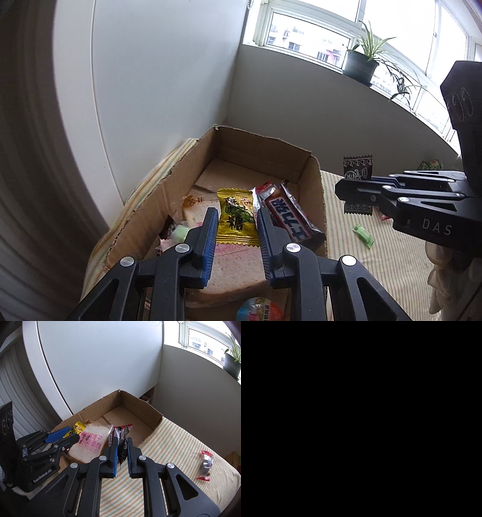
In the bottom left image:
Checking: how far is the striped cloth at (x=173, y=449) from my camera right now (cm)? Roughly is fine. 20 cm
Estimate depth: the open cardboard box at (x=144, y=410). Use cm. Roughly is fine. 25 cm
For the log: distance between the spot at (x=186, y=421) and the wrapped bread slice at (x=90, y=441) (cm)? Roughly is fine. 74 cm
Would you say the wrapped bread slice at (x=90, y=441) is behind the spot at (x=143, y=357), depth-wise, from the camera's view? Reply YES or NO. NO
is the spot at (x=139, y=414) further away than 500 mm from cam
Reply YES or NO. NO
